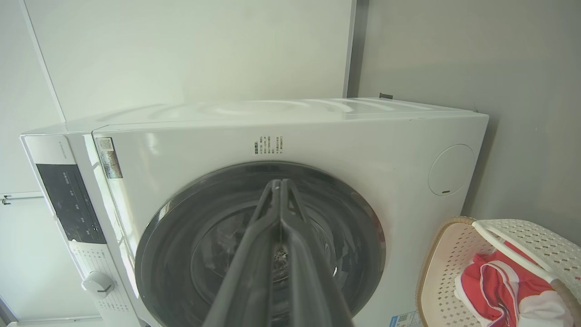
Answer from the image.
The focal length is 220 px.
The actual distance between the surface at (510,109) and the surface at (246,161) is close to 19.2 inches.
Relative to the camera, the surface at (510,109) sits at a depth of 15.6 inches.
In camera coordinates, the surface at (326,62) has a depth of 34.3 inches.
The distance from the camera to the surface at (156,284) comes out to 16.0 inches.
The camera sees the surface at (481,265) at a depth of 16.2 inches.
